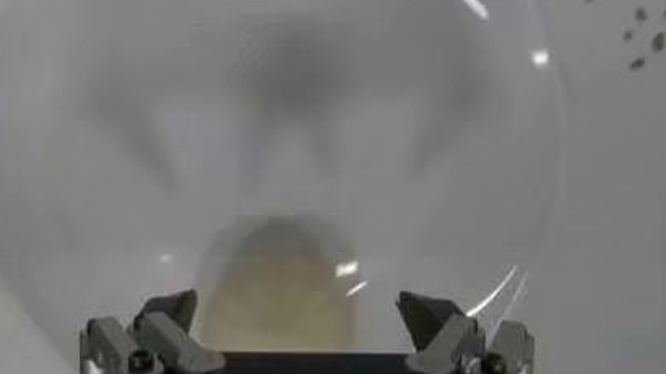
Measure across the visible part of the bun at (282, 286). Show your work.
Real span: about 7.6 cm
Edges: (216, 286), (348, 286)
Apparent span = 348 - 216 = 132 px
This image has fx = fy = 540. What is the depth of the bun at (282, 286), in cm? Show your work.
Distance = focal length * real span / apparent span = 540 * 7.6 / 132 = 31.1 cm
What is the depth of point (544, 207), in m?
0.319
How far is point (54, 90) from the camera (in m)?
0.288
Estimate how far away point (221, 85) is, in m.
0.303
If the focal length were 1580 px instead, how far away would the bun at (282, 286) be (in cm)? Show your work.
Distance = focal length * real span / apparent span = 1580 * 7.6 / 132 = 91.0 cm
